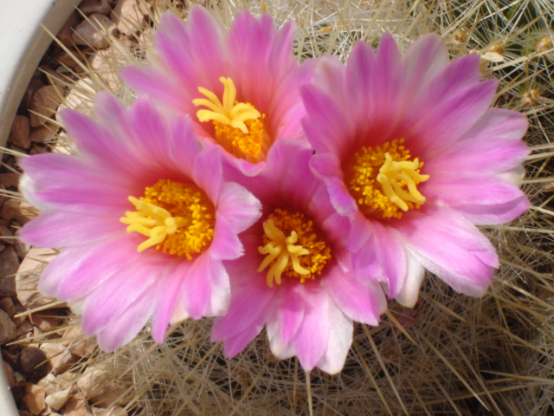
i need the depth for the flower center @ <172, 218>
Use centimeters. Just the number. 11.4
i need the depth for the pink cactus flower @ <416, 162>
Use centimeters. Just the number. 11.6
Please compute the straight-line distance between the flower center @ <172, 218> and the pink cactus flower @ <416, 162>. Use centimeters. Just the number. 3.3
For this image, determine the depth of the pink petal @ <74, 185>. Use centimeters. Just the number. 11.5
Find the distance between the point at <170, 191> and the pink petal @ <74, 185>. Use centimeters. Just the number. 1.4
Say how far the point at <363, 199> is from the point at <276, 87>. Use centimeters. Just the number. 2.0
